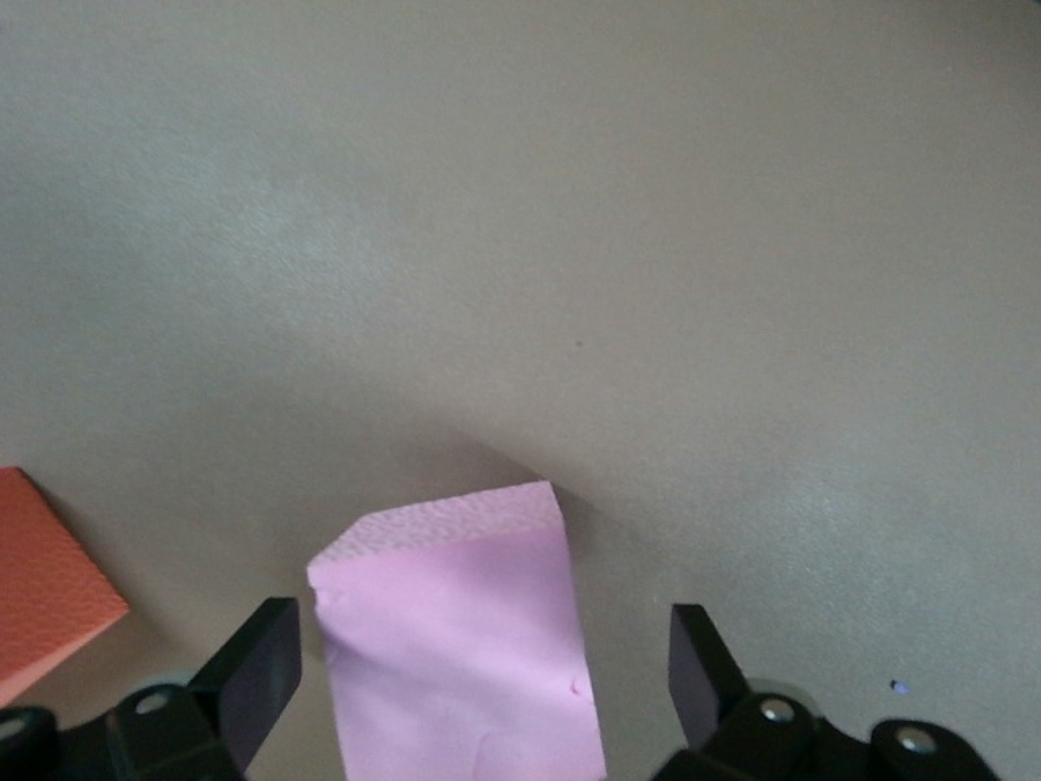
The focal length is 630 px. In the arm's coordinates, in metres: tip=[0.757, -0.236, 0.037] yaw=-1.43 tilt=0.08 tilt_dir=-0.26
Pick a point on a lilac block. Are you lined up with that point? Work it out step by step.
Lilac block: pixel (449, 617)
Where the gripper would land: (486, 635)
Error right in the picture ≈ -0.007 m
Error up in the picture ≈ 0.012 m
Picture right, in the arm's axes = (cos(yaw), sin(yaw)) = (cos(-1.43), sin(-1.43)) = (0.140, -0.990)
Picture up, in the arm's axes = (-sin(yaw), cos(yaw)) = (0.990, 0.140)
Move = error right × picture right + error up × picture up = -0.007 × (0.140, -0.990) + 0.012 × (0.990, 0.140) = (0.011, 0.009) m
Goal = tip + move = (0.757, -0.236) + (0.011, 0.009) = (0.768, -0.227) m
Distance to move = √(0.011² + 0.009²) = 0.014 m
Lined up (within 0.02 m)? 0.014 < 0.02, so yes
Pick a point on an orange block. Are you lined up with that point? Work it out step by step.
Orange block: pixel (59, 602)
Where the gripper would land: (486, 635)
Error right in the picture ≈ -0.125 m
Error up in the picture ≈ 0.005 m
Picture right, in the arm's axes = (cos(yaw), sin(yaw)) = (cos(-1.43), sin(-1.43)) = (0.140, -0.990)
Picture up, in the arm's axes = (-sin(yaw), cos(yaw)) = (0.990, 0.140)
Move = error right × picture right + error up × picture up = -0.125 × (0.140, -0.990) + 0.005 × (0.990, 0.140) = (-0.013, 0.124) m
Goal = tip + move = (0.757, -0.236) + (-0.013, 0.124) = (0.744, -0.112) m
Distance to move = √((-0.013)² + 0.124²) = 0.125 m
Lined up (within 0.02 m)? 0.125 ≥ 0.02, so no
